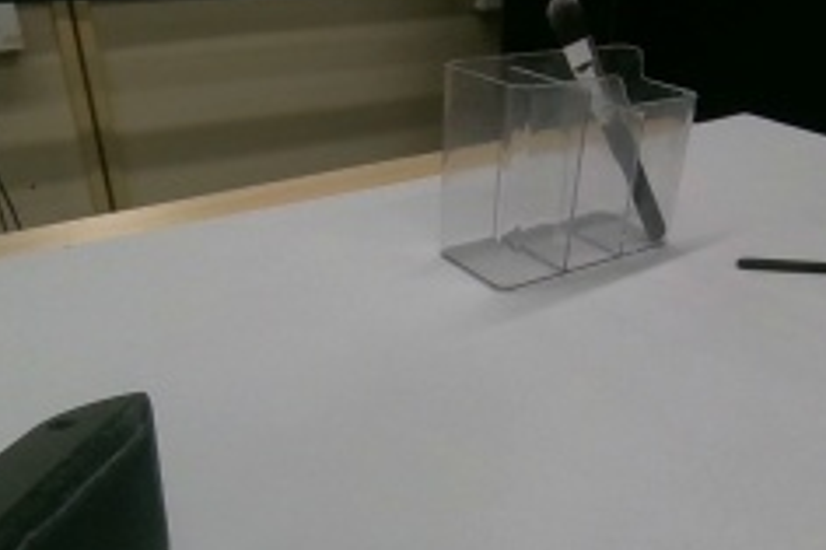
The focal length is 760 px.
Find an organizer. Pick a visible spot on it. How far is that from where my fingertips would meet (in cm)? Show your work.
Where the fingertips would meet: at (511, 415), depth ≈ 11.2 cm
Organizer: at (568, 145), depth ≈ 35.6 cm
Ahead = object depth - fingertip depth = 35.6 - 11.2 = 24.4 cm
Right of the fingertips ≈ 5.1 cm
Down from the fingertips ≈ -11.3 cm
Total distance = √(ahead² + right² + down²) = √(24.4² + 5.1² + (-11.3)²) = 27.4 cm
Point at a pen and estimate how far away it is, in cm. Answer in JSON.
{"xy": [768, 264], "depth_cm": 41.4}
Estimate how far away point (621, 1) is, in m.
1.407
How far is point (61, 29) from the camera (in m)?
1.268
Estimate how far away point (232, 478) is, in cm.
25.6
